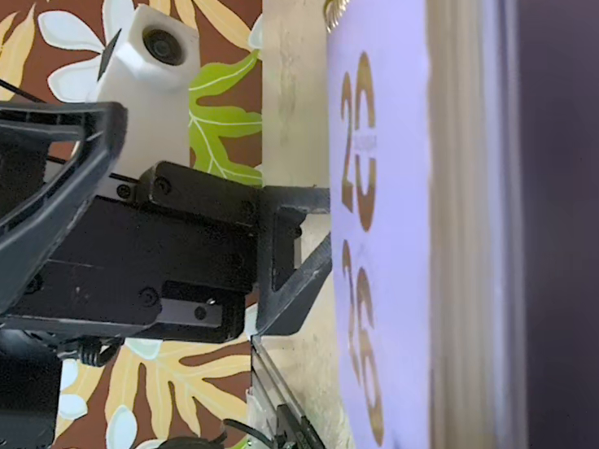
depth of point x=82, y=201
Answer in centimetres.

Roughly 17.9 centimetres.

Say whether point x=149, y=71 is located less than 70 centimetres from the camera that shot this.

yes

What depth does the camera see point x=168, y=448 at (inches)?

About 21.0 inches from the camera.

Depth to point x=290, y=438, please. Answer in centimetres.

The camera is 58.0 centimetres from point x=290, y=438.

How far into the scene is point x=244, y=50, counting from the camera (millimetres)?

About 801 millimetres from the camera.

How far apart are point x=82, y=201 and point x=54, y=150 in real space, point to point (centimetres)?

Roughly 5.1 centimetres.

